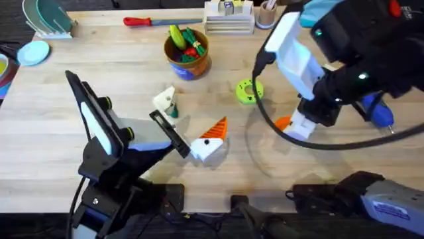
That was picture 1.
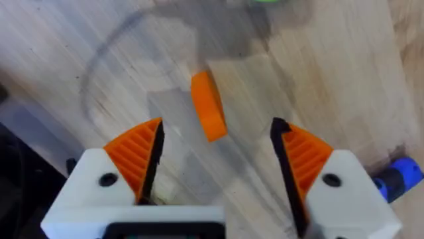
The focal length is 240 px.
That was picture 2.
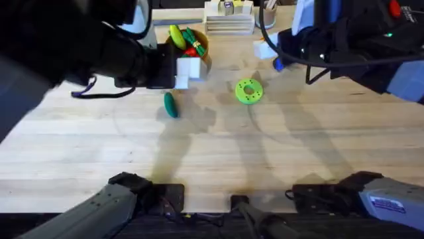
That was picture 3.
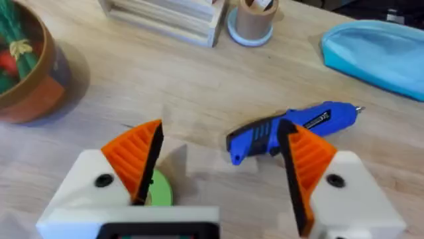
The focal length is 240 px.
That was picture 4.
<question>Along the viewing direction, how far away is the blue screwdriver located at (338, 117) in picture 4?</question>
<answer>13.3 in</answer>
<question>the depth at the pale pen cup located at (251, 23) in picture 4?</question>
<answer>14.5 in</answer>
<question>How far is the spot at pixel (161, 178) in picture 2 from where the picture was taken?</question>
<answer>13.7 in</answer>
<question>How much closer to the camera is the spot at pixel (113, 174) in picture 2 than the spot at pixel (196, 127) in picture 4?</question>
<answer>8.2 in</answer>
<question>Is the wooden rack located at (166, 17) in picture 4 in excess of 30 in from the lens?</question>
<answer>no</answer>
